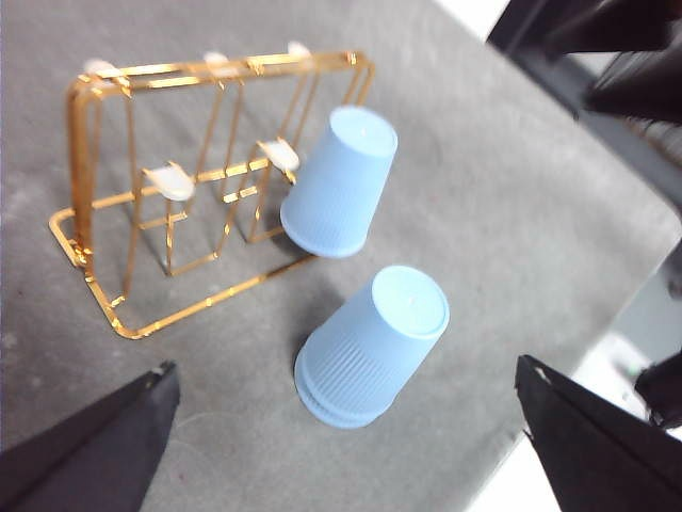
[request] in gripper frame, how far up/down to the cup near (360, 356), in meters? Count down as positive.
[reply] 0.101
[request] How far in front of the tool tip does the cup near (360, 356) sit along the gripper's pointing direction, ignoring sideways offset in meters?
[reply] 0.169
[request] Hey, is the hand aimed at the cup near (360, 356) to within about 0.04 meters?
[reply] no
